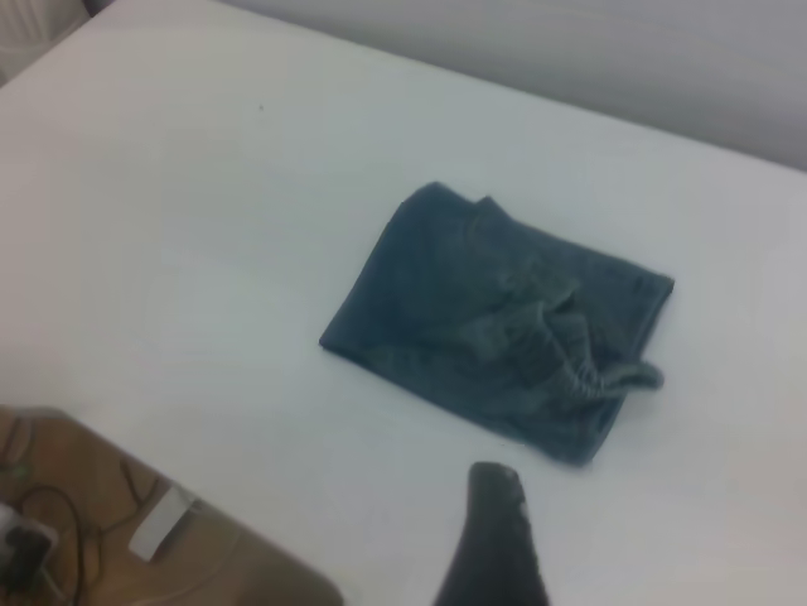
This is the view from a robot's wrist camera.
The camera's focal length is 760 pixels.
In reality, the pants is 29.1 cm wide.
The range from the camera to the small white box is 162.5 cm.
